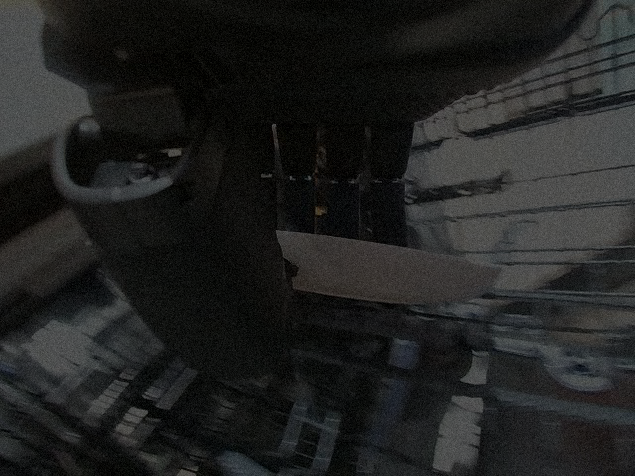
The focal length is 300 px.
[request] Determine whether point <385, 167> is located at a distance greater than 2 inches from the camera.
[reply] yep
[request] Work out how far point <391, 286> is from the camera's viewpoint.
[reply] around 4.0 inches
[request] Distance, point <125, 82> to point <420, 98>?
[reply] around 2.1 inches
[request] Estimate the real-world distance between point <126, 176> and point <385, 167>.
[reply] around 3.4 inches
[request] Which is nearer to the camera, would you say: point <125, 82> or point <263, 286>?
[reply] point <125, 82>
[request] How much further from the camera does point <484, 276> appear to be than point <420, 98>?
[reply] around 1.7 inches
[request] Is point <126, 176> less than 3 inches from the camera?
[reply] yep
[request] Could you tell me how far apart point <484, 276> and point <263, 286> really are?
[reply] around 3.2 inches
